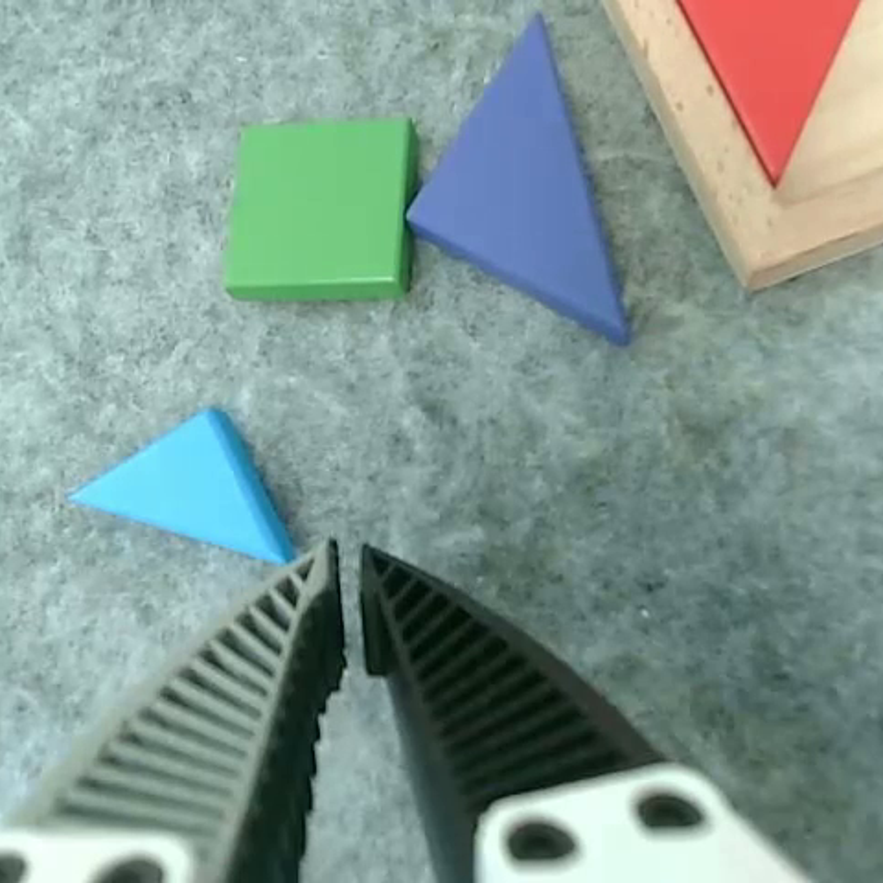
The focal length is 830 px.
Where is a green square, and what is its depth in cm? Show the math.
Pixel: (321, 206)
Endpoints: (230, 209), (405, 209)
Size in pixels = 405 - 230 = 175 px
Real size: about 3.8 cm
Distance = focal length * real size / size in pixels = 830 * 3.8 / 175 = 18.0 cm
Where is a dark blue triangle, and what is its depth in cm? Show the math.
Pixel: (525, 184)
Endpoints: (411, 228), (588, 177)
Size in pixels = sqrt((588 - 411)^2 + (228 - 177)^2) = 184 px
Real size: about 3.6 cm
Distance = focal length * real size / size in pixels = 830 * 3.6 / 184 = 16.2 cm
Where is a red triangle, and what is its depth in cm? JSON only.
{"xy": [764, 65], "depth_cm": 15.9}
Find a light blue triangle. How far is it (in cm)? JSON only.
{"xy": [184, 488], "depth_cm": 16.8}
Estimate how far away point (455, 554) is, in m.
0.16
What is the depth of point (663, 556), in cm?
15.5
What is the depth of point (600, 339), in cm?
16.4
